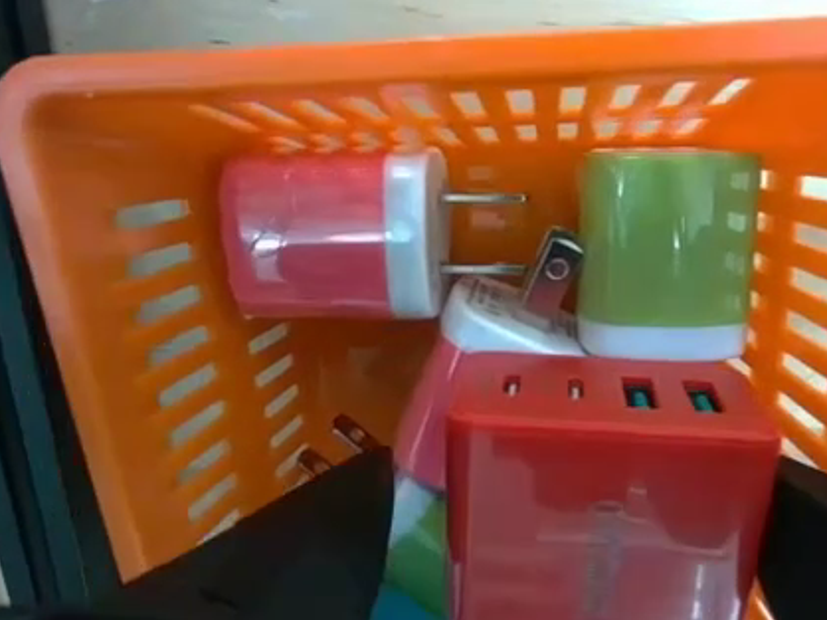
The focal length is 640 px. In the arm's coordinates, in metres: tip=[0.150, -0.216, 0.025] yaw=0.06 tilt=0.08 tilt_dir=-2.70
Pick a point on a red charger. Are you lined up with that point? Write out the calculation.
Red charger: pixel (612, 452)
Spot straight below the gripper: (569, 468)
Error right in the picture ~ 0.005 m
Error up in the picture ~ 0.018 m
Picture right, in the arm's axes = (cos(yaw), sin(yaw)) = (cos(0.06), sin(0.06)) = (0.998, 0.060)
Picture up, in the arm's axes = (-sin(yaw), cos(yaw)) = (-0.060, 0.998)
Move = error right * picture right + error up * picture up = 0.005 * (0.998, 0.060) + 0.018 * (-0.060, 0.998) = (0.004, 0.018) m
Goal = tip + move = (0.150, -0.216) + (0.004, 0.018) = (0.154, -0.198) m
Length of the move = sqrt(0.004**2 + 0.018**2) = 0.018 m
Lined up (within 0.02 m)? 0.018 < 0.02, so yes
